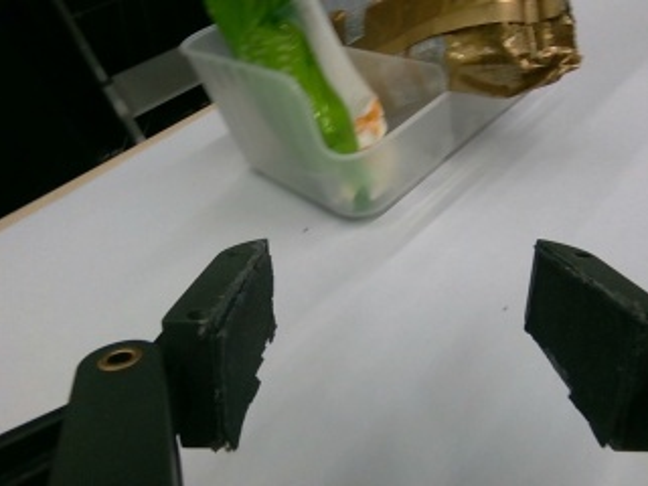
<question>Work out whether the point at (610, 286) or the point at (316, 296) is the more distant one.</question>
<answer>point at (316, 296)</answer>
<question>Work out whether the point at (140, 434) or the point at (276, 426) is the more distant one.</question>
<answer>point at (276, 426)</answer>
<question>Work out whether the point at (495, 452) or the point at (25, 440) is the more distant one.</question>
<answer>point at (495, 452)</answer>
<question>Estimate, in the real 3D scene, the distance from the point at (401, 235) to the point at (140, 434). Give it in meters. Leave out the unit.</question>
<answer>0.20</answer>
